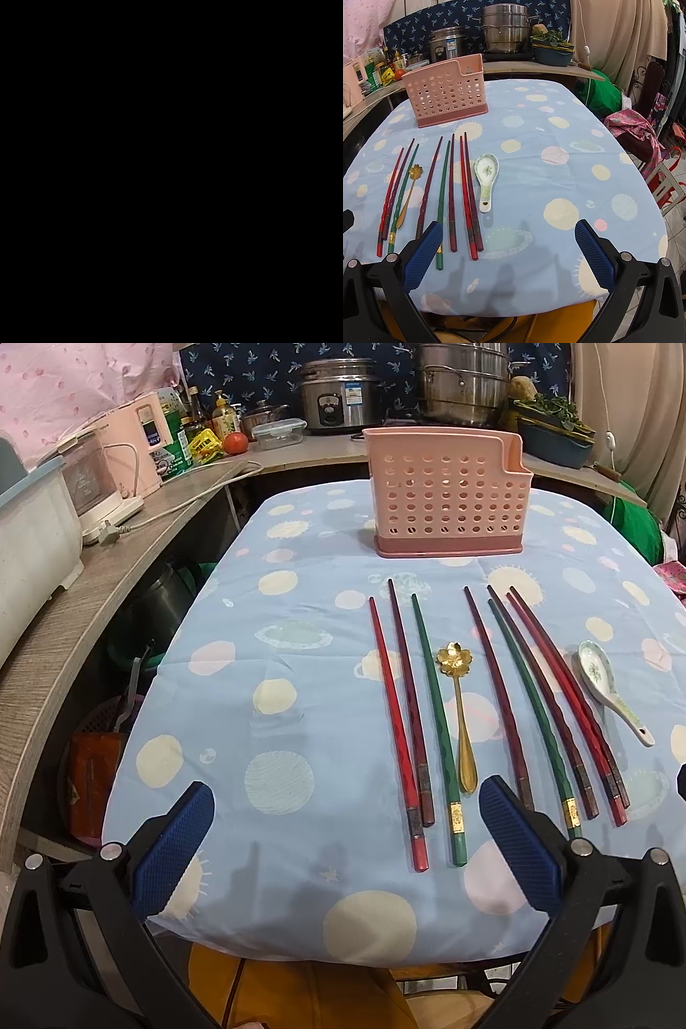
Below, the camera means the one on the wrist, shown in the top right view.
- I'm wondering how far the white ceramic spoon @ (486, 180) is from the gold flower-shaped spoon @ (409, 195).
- It comes to 13.1 cm.
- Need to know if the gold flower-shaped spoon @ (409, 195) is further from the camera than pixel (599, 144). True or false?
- False.
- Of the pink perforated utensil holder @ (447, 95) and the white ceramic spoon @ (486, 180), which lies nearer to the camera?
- The white ceramic spoon, by the look of it.
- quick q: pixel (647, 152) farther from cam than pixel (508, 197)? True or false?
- True.
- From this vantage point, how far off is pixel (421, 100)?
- Its depth is about 30.8 cm.
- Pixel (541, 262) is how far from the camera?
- Somewhere near 16.1 cm.
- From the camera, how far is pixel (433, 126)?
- 35.8 cm.
